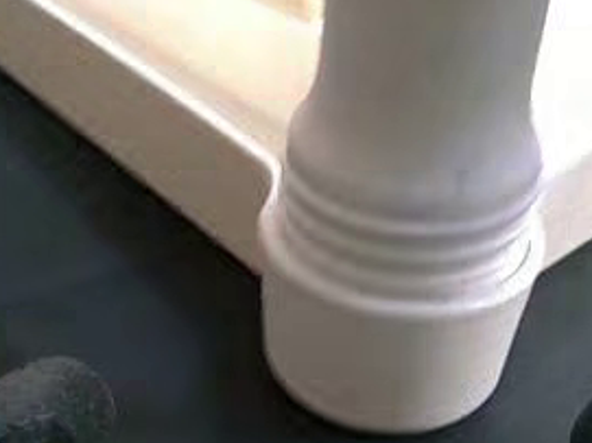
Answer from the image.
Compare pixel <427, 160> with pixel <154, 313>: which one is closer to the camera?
pixel <427, 160>

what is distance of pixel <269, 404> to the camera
around 17.7 cm

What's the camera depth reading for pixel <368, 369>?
around 15.7 cm

